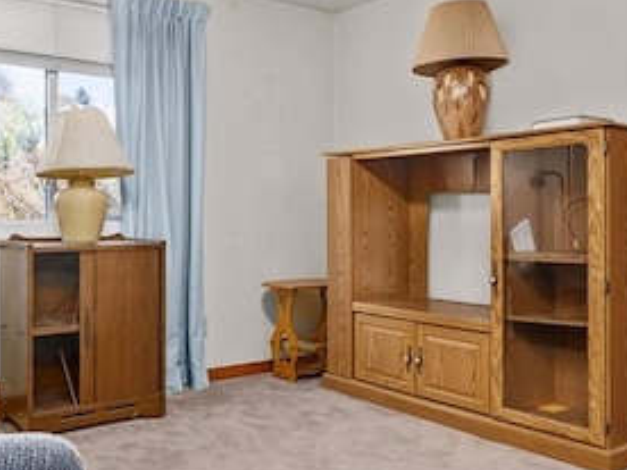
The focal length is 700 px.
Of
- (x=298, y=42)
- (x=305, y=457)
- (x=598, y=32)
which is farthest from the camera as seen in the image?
(x=298, y=42)

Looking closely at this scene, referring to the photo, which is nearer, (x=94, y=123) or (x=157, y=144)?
(x=94, y=123)

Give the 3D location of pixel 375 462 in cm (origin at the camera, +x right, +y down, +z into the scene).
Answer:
(22, 87, 279)

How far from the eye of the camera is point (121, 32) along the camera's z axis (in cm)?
355

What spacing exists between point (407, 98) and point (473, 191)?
2.46 feet

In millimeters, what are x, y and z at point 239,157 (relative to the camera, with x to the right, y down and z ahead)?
(-462, -472, 4210)

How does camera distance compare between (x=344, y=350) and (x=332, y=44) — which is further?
(x=332, y=44)

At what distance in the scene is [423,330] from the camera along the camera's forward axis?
350 cm

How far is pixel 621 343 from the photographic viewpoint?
2.95m

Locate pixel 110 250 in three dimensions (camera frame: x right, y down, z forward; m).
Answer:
(-0.95, 0.07, 3.14)

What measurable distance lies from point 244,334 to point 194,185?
39.3 inches

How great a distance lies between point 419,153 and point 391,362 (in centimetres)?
105

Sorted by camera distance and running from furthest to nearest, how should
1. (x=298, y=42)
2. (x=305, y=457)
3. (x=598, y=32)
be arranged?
1. (x=298, y=42)
2. (x=598, y=32)
3. (x=305, y=457)

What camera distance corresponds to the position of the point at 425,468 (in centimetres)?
275

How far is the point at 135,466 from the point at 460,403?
59.4 inches

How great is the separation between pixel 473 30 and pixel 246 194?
160 centimetres

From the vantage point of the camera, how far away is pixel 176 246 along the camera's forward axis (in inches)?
149

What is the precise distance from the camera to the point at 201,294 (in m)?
3.83

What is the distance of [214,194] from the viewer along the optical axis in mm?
4079

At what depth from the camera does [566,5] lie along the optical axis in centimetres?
353

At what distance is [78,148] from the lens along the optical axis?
9.98ft

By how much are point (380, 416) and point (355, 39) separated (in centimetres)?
241
